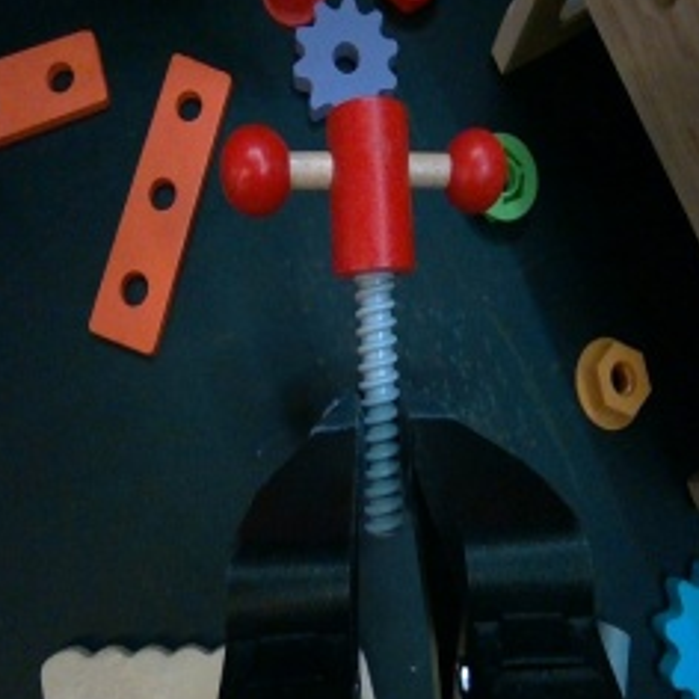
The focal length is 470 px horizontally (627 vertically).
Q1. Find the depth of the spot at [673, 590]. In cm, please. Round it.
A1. 20cm.

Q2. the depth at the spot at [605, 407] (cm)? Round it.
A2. 21cm.

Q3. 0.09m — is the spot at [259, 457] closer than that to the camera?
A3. Nope.

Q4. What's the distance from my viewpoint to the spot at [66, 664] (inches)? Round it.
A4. 7in.

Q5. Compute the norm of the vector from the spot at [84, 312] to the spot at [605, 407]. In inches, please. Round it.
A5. 9in.

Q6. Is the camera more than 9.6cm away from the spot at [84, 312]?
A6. Yep.

